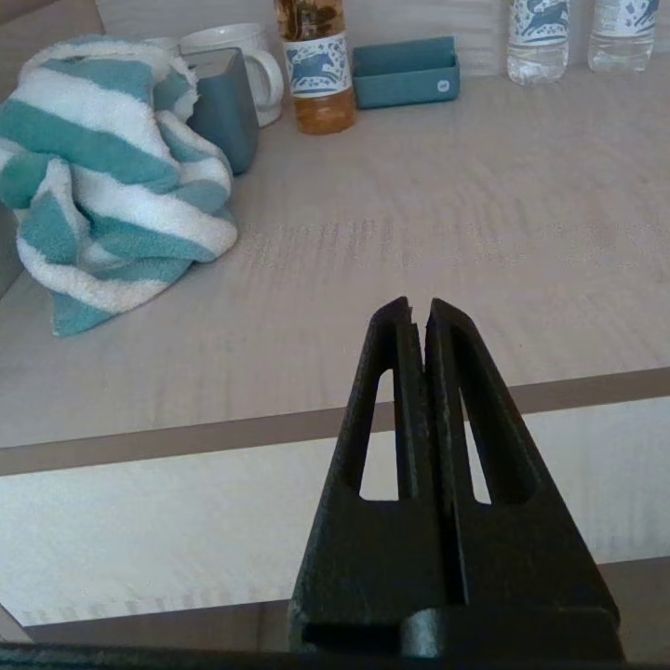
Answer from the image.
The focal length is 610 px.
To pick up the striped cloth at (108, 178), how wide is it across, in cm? 13.6 centimeters
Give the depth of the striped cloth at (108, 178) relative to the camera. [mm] 401 millimeters
